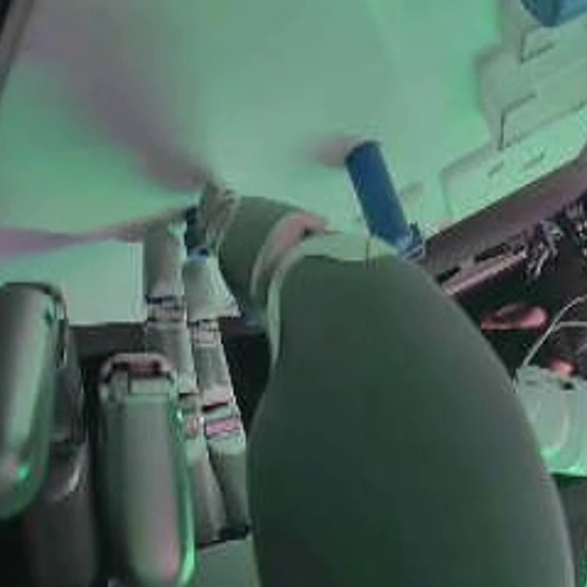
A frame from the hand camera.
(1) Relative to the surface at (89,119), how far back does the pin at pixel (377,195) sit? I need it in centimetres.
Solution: 5.4 cm
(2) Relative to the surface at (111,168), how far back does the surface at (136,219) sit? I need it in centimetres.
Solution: 2.9 cm
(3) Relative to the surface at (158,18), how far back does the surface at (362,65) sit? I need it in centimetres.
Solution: 4.1 cm
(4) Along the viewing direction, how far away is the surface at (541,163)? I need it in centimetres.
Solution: 24.7 cm
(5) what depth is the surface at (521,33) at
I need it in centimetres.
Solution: 9.7 cm
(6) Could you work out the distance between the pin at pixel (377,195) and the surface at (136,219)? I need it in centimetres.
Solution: 9.5 cm
